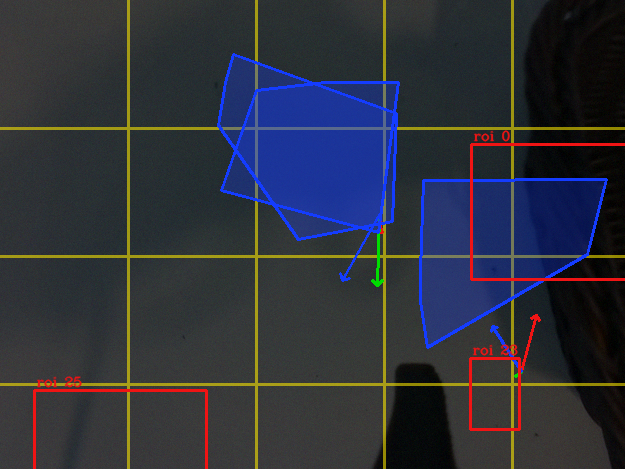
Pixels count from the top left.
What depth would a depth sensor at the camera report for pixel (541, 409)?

26.9 cm

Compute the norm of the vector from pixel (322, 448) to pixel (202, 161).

13.6 cm

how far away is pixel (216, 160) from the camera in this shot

26.3 cm

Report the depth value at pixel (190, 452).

25.3 cm

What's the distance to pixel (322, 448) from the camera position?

25.7 cm

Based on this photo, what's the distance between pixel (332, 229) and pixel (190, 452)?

11.2 cm

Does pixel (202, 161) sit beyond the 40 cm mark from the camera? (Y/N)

N

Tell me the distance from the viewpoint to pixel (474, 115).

27.5 cm

